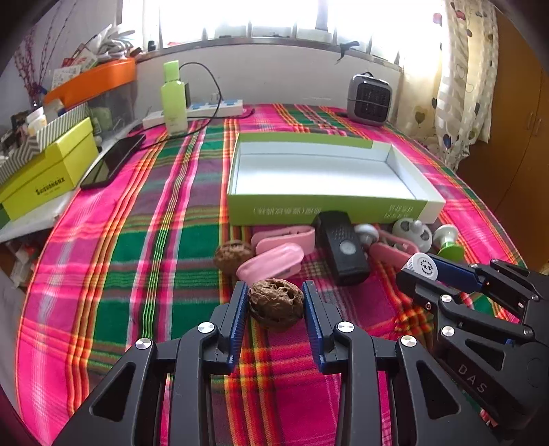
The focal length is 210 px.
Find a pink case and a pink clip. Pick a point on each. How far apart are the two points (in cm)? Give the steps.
Pink case: at (281, 262), depth: about 14.1 cm
Pink clip: at (264, 240), depth: about 15.3 cm
Gap across the image: about 1.9 cm
Depth gap = 15.3 - 14.1 = 1.2 cm
Straight-line distance = sqrt(gap across the image^2 + depth gap^2) = sqrt(1.9^2 + 1.2^2) = 2.2 cm
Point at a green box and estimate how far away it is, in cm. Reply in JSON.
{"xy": [288, 177], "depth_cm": 25.0}
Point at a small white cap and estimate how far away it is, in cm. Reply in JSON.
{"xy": [420, 262], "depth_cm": 12.7}
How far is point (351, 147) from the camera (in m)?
0.287
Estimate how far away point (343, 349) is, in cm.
6.8
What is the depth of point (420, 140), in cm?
62.9
